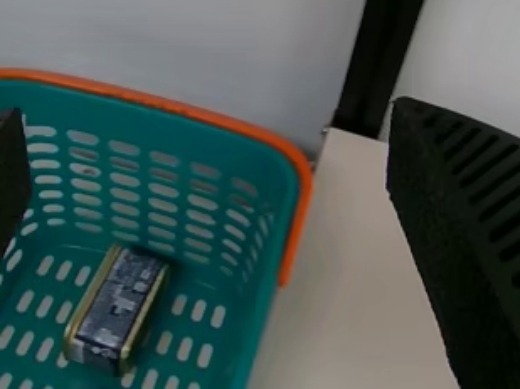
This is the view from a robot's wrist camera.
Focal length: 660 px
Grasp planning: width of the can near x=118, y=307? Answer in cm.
Around 5.1 cm, I'd say.
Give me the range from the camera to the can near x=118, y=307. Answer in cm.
50.4 cm.
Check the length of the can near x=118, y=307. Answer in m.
Around 0.098 m long.
